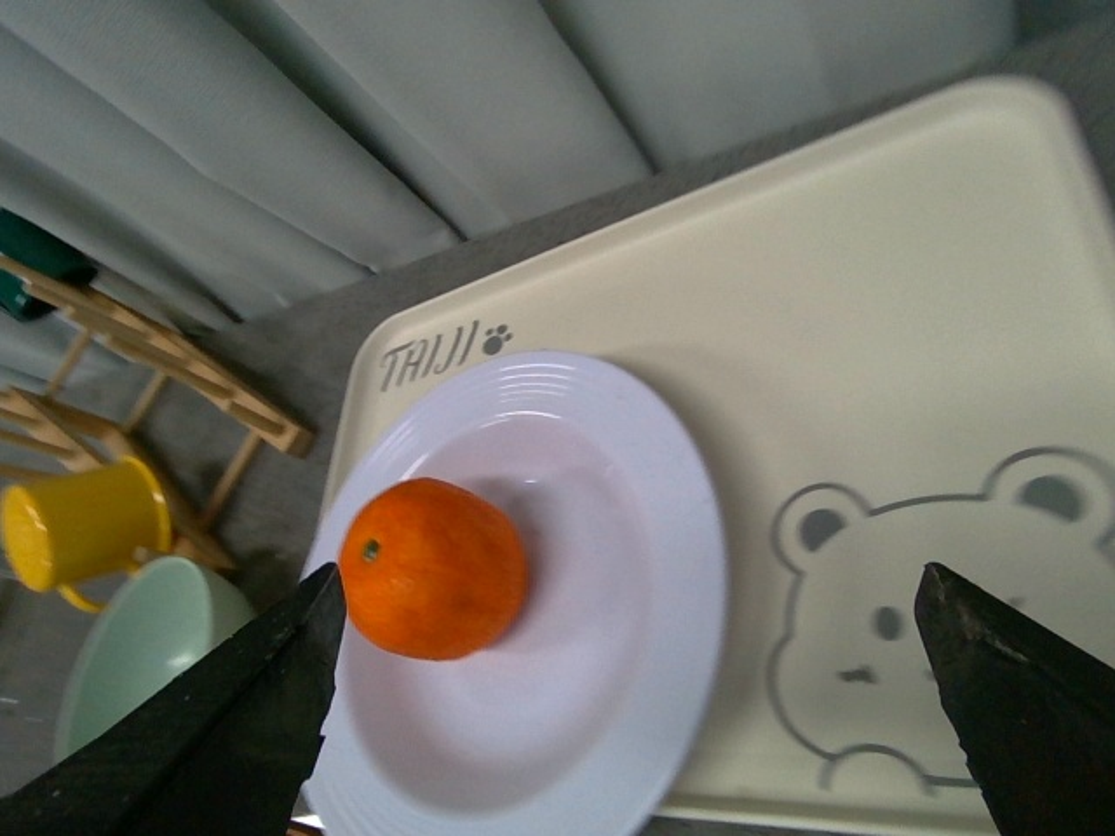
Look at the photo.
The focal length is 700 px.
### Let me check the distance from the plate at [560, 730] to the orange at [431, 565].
8.2 cm

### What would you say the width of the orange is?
7.5 cm

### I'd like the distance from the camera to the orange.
25.2 cm

